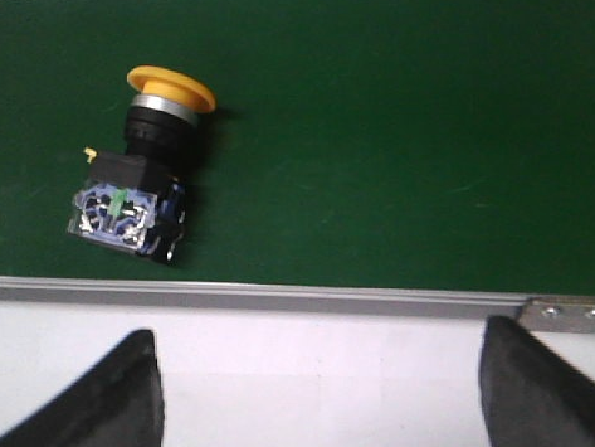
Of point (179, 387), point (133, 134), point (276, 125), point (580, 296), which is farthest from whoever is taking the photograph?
point (179, 387)

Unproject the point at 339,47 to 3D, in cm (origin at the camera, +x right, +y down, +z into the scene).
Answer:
(1.9, -8.1, 28.0)

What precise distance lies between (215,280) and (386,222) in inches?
2.97

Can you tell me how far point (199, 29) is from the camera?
297mm

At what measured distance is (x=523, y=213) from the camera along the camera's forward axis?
24.2 cm

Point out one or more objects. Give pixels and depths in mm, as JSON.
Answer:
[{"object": "button", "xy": [142, 171], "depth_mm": 248}, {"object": "belt", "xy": [444, 127], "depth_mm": 259}]

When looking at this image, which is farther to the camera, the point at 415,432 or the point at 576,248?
the point at 415,432

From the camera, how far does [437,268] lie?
0.24 m

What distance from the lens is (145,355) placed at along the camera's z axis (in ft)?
0.34

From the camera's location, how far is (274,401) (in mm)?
313

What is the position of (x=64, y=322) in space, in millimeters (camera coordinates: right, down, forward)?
(-128, 54, 349)

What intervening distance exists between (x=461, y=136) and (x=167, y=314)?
183 millimetres

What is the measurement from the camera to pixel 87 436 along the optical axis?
3.32 inches

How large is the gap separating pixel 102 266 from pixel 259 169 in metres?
0.08

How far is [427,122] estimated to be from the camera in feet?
0.86

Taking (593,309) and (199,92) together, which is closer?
(593,309)

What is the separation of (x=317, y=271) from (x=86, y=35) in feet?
0.56

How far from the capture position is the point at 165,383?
327 mm
